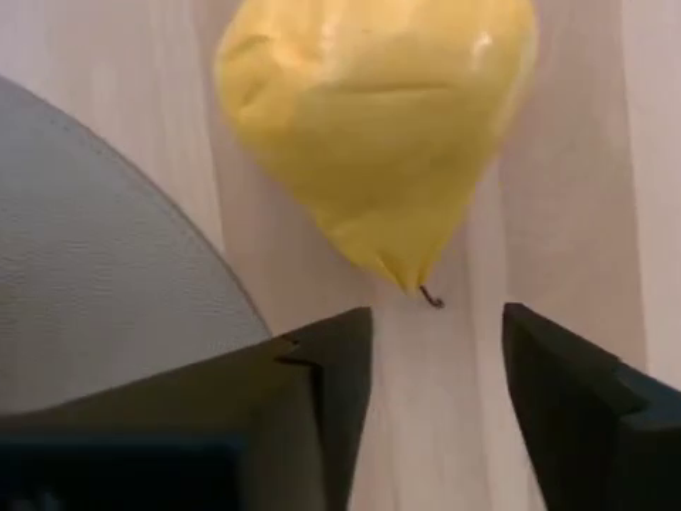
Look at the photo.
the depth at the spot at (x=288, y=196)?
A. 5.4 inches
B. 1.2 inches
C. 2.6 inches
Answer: A. 5.4 inches
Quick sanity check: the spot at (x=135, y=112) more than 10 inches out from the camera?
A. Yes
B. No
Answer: B. No
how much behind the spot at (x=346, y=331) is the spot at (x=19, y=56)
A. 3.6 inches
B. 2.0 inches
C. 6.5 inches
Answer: B. 2.0 inches
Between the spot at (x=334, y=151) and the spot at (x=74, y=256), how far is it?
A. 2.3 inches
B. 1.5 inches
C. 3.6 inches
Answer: C. 3.6 inches
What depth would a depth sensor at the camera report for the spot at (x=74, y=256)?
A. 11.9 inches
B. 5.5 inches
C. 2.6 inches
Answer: B. 5.5 inches
